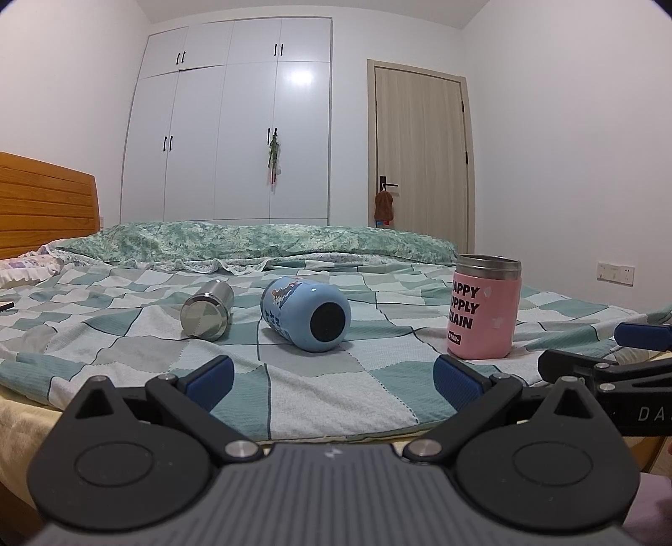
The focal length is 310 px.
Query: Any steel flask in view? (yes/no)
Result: yes
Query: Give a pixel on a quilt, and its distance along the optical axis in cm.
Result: (261,242), 115.8 cm
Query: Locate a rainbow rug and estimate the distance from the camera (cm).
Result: I can't see the rainbow rug here.
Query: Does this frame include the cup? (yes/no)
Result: yes
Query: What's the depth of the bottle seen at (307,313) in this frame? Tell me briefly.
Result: The bottle seen at (307,313) appears at a camera distance of 33.7 cm.
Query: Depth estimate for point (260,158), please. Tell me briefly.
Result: In camera coordinates, point (260,158) has a depth of 219.7 cm.
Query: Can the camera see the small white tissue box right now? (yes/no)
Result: no
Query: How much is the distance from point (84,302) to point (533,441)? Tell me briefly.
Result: The 3D distance between point (84,302) and point (533,441) comes to 75.4 cm.
